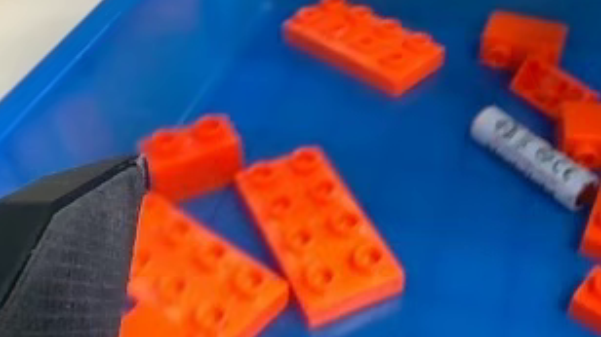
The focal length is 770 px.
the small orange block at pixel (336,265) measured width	30 millimeters
